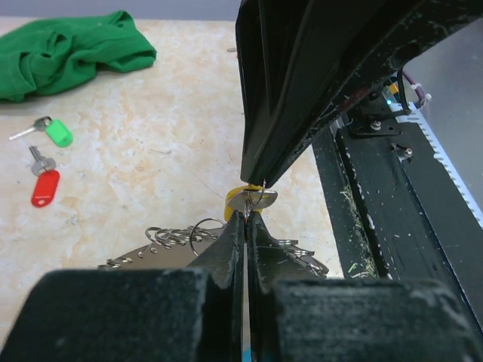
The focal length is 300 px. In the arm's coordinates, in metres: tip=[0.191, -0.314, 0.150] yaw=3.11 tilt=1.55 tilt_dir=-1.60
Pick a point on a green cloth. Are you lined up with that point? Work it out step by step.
Green cloth: at (50, 56)
Spot straight below the gripper: (247, 219)
Offset right in the picture ~ -0.274 m
Offset up in the picture ~ 0.301 m
Picture right, in the arm's axes = (cos(yaw), sin(yaw)) = (cos(3.11), sin(3.11)) = (-1.000, 0.032)
Picture up, in the arm's axes = (-sin(yaw), cos(yaw)) = (-0.032, -1.000)
Move = offset right * picture right + offset up * picture up = -0.274 * (-1.000, 0.032) + 0.301 * (-0.032, -1.000) = (0.264, -0.310) m
Target = tip + move = (0.191, -0.314) + (0.264, -0.310) = (0.455, -0.624) m
Distance to move = sqrt(0.264**2 + (-0.310)**2) = 0.407 m
Lined up (within 0.02 m)? 0.407 >= 0.02, so no
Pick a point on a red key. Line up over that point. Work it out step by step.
Red key: at (44, 191)
Spot straight below the gripper: (247, 219)
Offset right in the picture ~ -0.225 m
Offset up in the picture ~ 0.108 m
Picture right, in the arm's axes = (cos(yaw), sin(yaw)) = (cos(3.11), sin(3.11)) = (-1.000, 0.032)
Picture up, in the arm's axes = (-sin(yaw), cos(yaw)) = (-0.032, -1.000)
Move = offset right * picture right + offset up * picture up = -0.225 * (-1.000, 0.032) + 0.108 * (-0.032, -1.000) = (0.222, -0.115) m
Target = tip + move = (0.191, -0.314) + (0.222, -0.115) = (0.413, -0.429) m
Distance to move = sqrt(0.222**2 + (-0.115)**2) = 0.250 m
Lined up already (within 0.02 m)? 0.250 >= 0.02, so no
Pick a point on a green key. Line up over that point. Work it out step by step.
Green key: at (56, 130)
Spot straight below the gripper: (247, 219)
Offset right in the picture ~ -0.244 m
Offset up in the picture ~ 0.197 m
Picture right, in the arm's axes = (cos(yaw), sin(yaw)) = (cos(3.11), sin(3.11)) = (-1.000, 0.032)
Picture up, in the arm's axes = (-sin(yaw), cos(yaw)) = (-0.032, -1.000)
Move = offset right * picture right + offset up * picture up = -0.244 * (-1.000, 0.032) + 0.197 * (-0.032, -1.000) = (0.238, -0.205) m
Target = tip + move = (0.191, -0.314) + (0.238, -0.205) = (0.429, -0.519) m
Distance to move = sqrt(0.238**2 + (-0.205)**2) = 0.314 m
Lined up already (within 0.02 m)? 0.314 >= 0.02, so no
